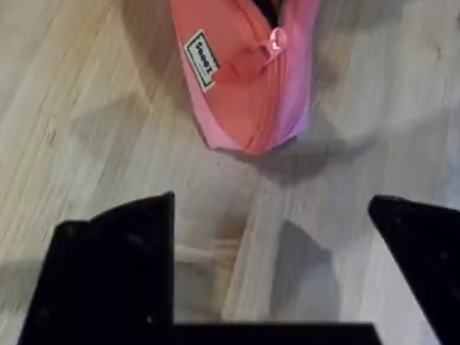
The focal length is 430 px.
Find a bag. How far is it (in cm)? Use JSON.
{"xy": [244, 35], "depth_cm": 24.7}
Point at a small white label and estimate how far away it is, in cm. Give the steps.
Position in the image: (199, 52)
Edge pixels: (192, 37), (213, 84)
Apparent size = √((213 - 192)² + (84 - 37)²) = 51 px
Actual size ≈ 3.6 cm
Depth = focal length × actual size / apparent size = 430 × 3.6 / 51 = 30.4 cm
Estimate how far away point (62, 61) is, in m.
0.316
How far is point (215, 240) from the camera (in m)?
0.295
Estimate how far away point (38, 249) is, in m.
0.277
